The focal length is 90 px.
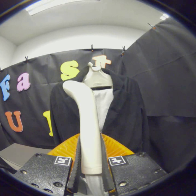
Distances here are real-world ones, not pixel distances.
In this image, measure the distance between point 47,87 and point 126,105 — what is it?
754 millimetres

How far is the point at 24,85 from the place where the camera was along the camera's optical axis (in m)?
0.693

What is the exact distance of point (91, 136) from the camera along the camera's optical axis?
107 mm

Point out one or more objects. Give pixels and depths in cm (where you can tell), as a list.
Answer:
- light panel (105, 105): 32.9 cm
- dark jacket (127, 117): 32.7 cm
- light strip (46, 5)
- pale mannequin torso (97, 77): 36.6 cm
- white ceiling (79, 16)
- black cloth wall (177, 82)

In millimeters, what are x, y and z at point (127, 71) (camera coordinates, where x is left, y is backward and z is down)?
(-308, -832, -316)

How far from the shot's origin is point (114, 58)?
91.7 cm

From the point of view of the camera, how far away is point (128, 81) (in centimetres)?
37.7

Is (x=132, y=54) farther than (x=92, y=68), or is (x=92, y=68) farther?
(x=132, y=54)

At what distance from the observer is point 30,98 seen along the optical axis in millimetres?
706

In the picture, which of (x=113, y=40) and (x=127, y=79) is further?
(x=113, y=40)

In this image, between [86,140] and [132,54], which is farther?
[132,54]

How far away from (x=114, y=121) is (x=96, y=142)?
221mm

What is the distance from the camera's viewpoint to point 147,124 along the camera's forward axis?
0.352m

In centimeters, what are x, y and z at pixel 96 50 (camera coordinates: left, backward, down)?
(0.8, -88.4, -64.3)

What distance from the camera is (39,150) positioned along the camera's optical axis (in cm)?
42.3

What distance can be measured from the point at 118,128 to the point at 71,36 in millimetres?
1265

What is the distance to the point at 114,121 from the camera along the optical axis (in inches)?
12.30

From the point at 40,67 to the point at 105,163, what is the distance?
1.043 m
